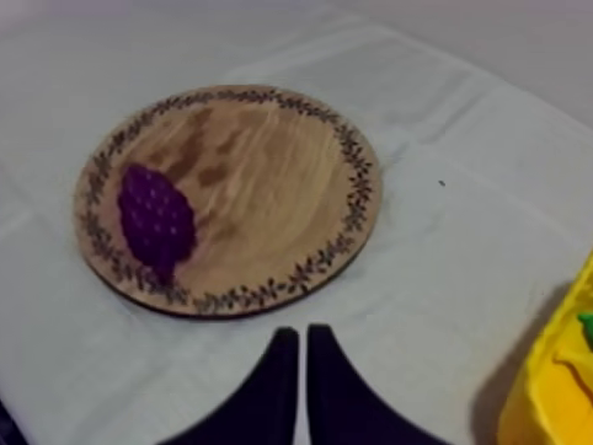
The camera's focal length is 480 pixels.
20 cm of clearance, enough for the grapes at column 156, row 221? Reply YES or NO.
YES
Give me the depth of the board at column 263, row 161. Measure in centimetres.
47.5
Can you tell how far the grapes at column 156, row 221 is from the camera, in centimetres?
36.4
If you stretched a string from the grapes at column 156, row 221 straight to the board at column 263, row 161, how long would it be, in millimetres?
146
